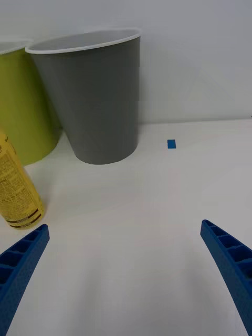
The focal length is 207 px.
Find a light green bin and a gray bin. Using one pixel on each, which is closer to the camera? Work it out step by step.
Light green bin: at (24, 105), depth ≈ 40.3 cm
Gray bin: at (94, 99), depth ≈ 34.8 cm
Comparison: 34.8 < 40.3
Closer: gray bin
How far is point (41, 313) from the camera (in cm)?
24.4
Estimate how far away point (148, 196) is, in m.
0.37
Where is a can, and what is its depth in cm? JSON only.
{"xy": [15, 189], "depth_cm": 29.1}
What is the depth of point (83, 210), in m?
0.36
